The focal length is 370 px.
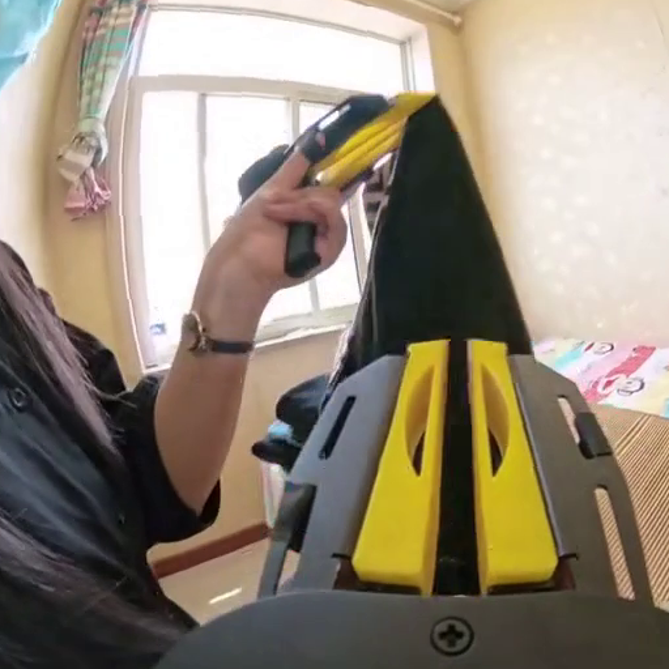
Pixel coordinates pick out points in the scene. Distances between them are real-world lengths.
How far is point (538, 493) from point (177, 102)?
231.2 centimetres

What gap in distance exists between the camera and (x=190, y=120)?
1.783 m

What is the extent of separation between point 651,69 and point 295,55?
79.34 inches

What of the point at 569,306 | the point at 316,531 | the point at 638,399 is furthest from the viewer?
the point at 569,306

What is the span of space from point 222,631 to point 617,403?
1.269 m

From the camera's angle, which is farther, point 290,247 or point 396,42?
point 396,42

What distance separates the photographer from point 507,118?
6.286 feet

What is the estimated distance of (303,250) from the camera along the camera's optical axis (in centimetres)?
28.5

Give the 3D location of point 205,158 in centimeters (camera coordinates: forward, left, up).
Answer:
(183.8, 72.6, 91.1)

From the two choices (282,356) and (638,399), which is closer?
(638,399)

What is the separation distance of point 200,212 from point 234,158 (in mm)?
353

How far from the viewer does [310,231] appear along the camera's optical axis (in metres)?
0.288

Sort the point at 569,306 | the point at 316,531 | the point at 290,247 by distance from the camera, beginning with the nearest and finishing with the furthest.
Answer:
the point at 316,531
the point at 290,247
the point at 569,306

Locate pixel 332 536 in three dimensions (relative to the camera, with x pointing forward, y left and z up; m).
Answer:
(0.065, 0.002, -0.038)

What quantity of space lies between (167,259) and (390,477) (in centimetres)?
193.3

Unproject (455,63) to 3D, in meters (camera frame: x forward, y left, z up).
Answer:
(2.113, -0.712, 1.940)

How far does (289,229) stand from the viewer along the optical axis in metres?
0.292

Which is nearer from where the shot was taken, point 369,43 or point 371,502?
point 371,502

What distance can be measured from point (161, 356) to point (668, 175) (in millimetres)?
2528

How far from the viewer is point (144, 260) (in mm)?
1696

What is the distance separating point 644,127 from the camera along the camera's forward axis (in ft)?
3.809

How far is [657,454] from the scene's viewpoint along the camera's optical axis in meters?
0.599

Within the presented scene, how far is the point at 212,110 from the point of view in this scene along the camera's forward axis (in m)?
1.835
